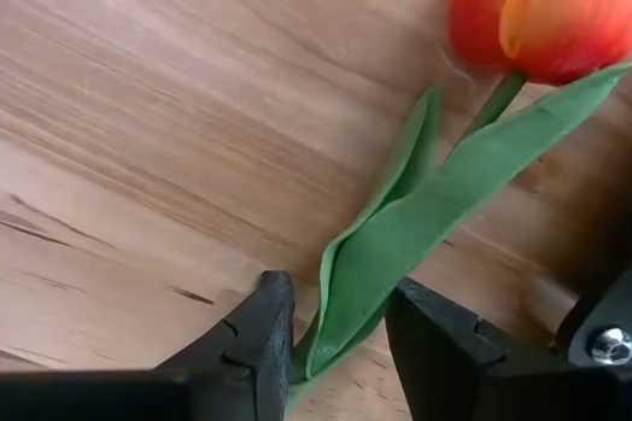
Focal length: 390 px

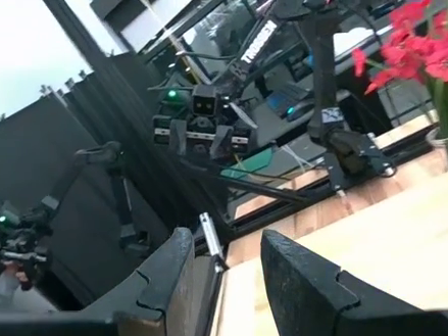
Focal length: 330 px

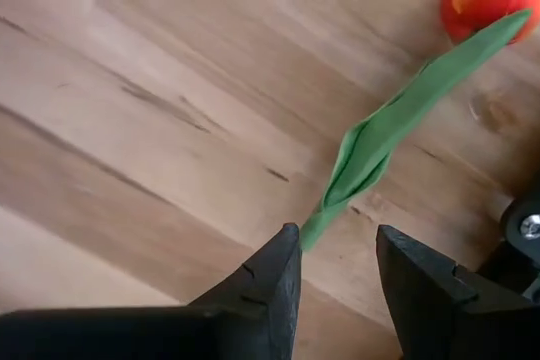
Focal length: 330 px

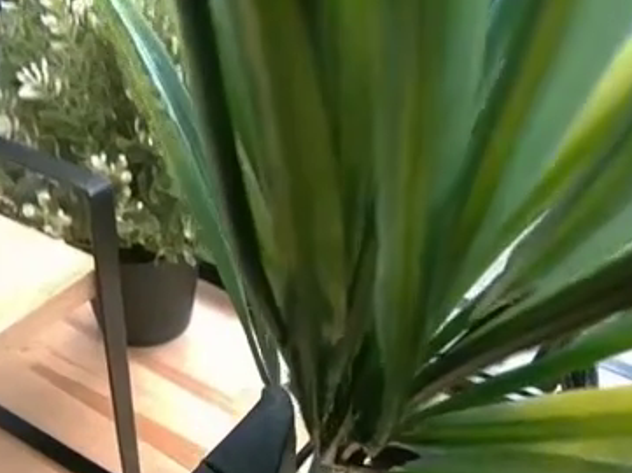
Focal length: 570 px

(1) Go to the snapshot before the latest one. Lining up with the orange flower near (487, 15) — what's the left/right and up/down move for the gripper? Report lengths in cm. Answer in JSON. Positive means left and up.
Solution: {"left_cm": -4.5, "up_cm": 6.9}
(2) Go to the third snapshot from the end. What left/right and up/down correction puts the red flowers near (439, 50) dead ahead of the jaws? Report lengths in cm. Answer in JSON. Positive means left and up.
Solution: {"left_cm": -23.7, "up_cm": 6.6}
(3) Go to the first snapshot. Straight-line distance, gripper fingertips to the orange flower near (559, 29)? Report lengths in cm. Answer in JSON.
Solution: {"answer_cm": 7.4}
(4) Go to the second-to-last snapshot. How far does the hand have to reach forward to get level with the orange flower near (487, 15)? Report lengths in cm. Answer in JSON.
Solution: {"answer_cm": 1.9}
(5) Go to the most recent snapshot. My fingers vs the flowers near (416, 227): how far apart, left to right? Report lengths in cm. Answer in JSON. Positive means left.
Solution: {"left_cm": -0.5}
